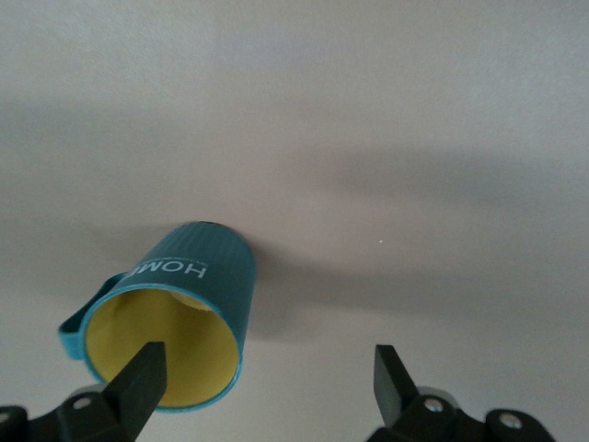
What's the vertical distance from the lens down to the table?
It's 24.0 centimetres up.
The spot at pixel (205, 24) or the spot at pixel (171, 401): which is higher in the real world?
The spot at pixel (171, 401) is higher.
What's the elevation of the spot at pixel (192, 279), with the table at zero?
Its height is 8.0 centimetres.
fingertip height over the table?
I'd estimate 10.7 centimetres.
